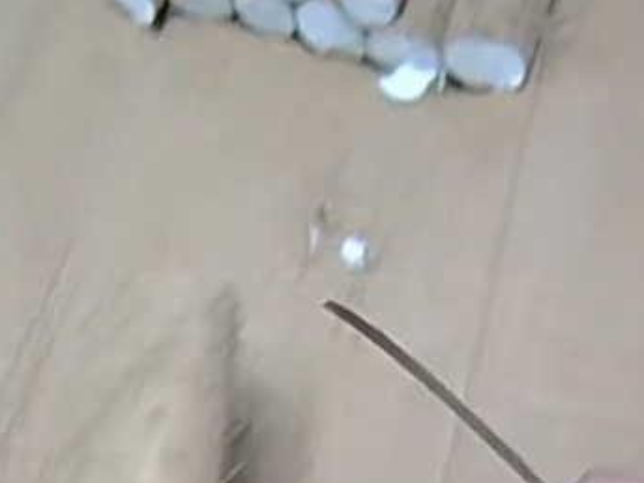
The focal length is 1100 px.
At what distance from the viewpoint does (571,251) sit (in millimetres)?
576

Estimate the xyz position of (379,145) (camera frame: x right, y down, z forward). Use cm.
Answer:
(3.4, -5.8, 66.1)

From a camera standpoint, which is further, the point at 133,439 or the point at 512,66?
the point at 512,66

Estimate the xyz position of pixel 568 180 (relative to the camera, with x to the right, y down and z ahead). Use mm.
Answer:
(134, -33, 601)

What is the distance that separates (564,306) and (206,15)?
0.30m

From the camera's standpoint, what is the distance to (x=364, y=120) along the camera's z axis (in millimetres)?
674

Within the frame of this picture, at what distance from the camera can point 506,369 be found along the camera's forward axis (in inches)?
21.26

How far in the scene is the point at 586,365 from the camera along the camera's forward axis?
1.772ft

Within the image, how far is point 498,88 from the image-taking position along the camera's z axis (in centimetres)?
64.5

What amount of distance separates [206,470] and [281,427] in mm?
196

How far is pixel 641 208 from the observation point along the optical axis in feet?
1.93

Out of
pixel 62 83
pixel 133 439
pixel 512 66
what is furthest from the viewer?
pixel 62 83

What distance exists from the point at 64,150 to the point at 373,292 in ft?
0.73

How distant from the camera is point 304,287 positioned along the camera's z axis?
0.60 m

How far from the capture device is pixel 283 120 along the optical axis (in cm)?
67.7

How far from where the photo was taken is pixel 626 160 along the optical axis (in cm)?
60.5

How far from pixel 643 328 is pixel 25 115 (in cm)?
39.4

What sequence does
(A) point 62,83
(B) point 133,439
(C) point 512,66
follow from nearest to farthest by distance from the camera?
(B) point 133,439 < (C) point 512,66 < (A) point 62,83

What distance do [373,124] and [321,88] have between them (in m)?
0.04

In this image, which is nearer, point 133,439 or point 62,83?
point 133,439

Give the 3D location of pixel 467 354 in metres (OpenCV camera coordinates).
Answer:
(0.072, 0.057, 0.547)

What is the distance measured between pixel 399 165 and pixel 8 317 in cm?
24.0
